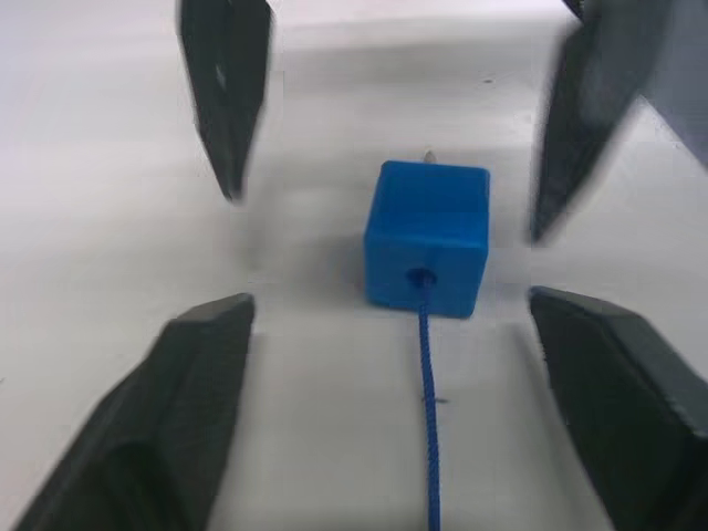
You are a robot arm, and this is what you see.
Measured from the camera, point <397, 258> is 106 mm away.
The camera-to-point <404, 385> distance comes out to 105 mm.
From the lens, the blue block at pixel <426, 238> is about 101 mm away.
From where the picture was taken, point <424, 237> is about 101 mm away.
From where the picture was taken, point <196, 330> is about 72 mm away.
